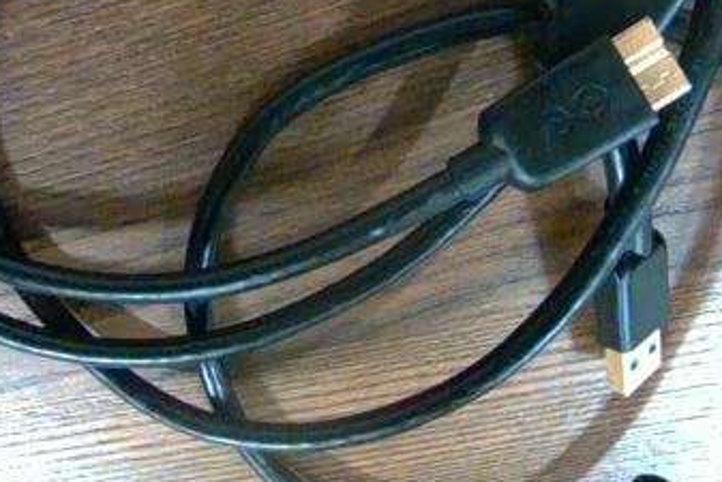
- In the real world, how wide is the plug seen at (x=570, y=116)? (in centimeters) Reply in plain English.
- Maybe 1.5cm.
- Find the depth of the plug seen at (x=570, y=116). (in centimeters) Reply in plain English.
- That's 10.0cm.
